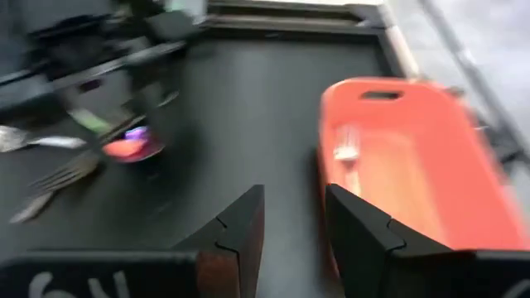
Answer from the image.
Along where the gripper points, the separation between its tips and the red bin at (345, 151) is 186mm.
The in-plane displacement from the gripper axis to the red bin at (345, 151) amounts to 77mm to the right and 51mm down.
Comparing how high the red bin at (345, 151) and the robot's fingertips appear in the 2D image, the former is higher.
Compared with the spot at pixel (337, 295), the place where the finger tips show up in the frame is higher.
